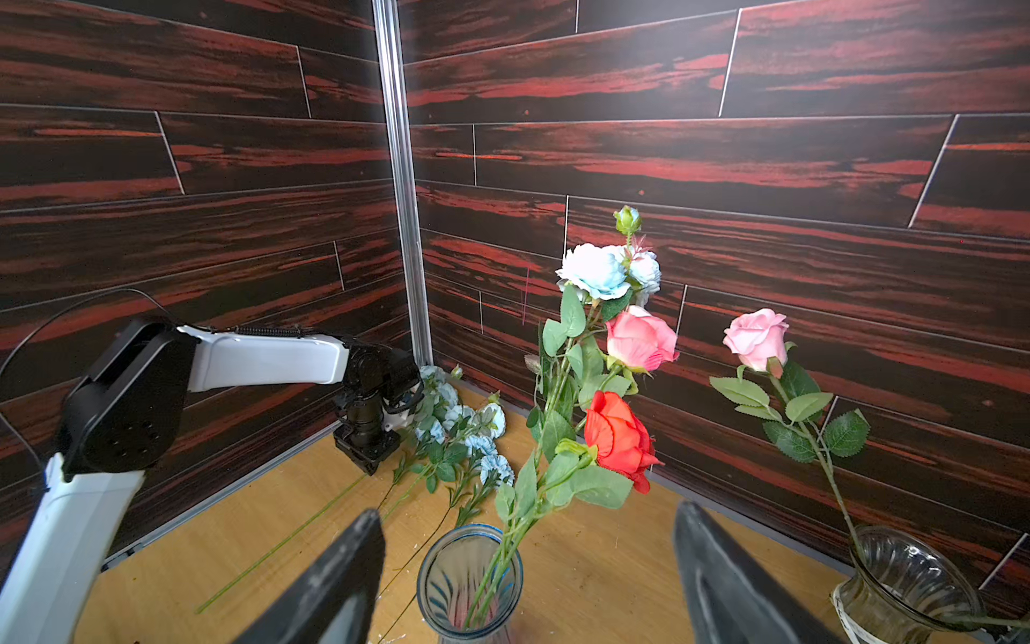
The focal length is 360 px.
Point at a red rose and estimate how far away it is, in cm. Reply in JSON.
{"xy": [620, 437], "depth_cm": 30.6}
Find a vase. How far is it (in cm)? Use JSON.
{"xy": [456, 562], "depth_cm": 38.3}
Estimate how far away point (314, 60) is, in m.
0.700
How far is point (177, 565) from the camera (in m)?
0.573
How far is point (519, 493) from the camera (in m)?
0.372
